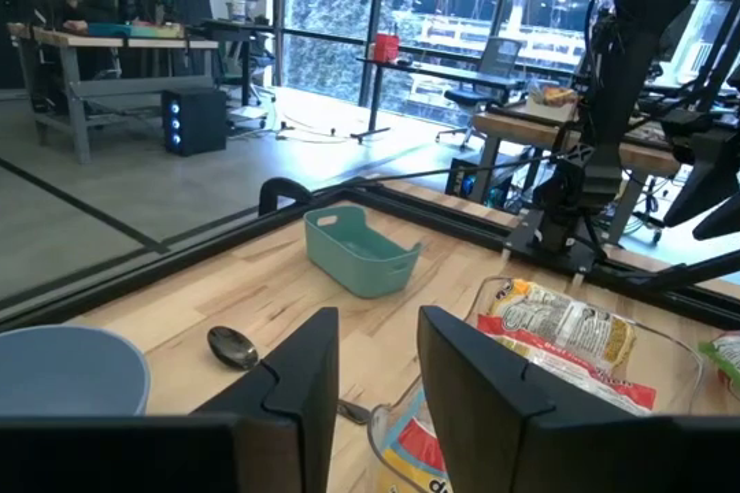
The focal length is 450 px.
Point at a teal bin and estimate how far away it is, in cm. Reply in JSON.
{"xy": [366, 262], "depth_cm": 51.0}
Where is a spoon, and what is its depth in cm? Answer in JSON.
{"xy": [233, 348], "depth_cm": 41.1}
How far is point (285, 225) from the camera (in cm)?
70.2
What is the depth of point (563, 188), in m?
0.614
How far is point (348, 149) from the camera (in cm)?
442.6
